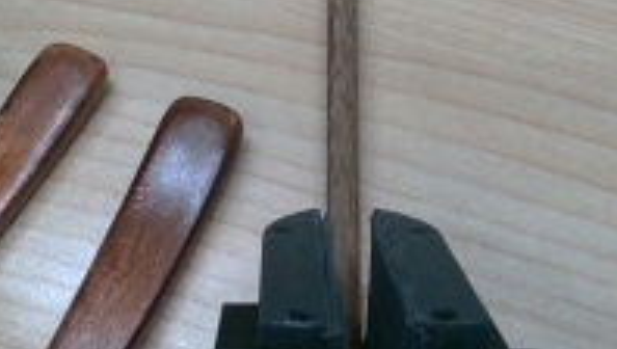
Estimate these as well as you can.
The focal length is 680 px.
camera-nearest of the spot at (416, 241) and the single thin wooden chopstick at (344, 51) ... The spot at (416, 241)
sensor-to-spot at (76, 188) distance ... 13.1 centimetres
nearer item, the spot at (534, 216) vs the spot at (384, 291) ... The spot at (384, 291)
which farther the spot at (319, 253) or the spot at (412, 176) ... The spot at (412, 176)
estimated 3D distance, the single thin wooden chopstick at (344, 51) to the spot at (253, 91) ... 2.0 centimetres
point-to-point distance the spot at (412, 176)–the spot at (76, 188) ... 6.5 centimetres
